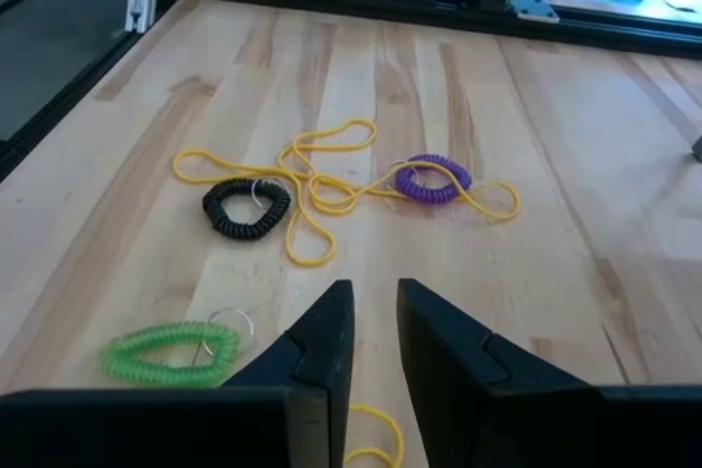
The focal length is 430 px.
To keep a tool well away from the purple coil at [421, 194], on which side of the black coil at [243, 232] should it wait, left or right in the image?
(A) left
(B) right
(A)
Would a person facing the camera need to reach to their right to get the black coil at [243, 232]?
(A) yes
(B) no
(A)
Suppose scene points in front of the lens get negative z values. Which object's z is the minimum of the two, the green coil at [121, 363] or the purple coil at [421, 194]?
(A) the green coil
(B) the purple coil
(B)
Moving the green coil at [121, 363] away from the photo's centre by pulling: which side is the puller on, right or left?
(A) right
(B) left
(B)
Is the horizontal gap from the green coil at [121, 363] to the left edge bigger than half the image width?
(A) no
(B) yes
(A)
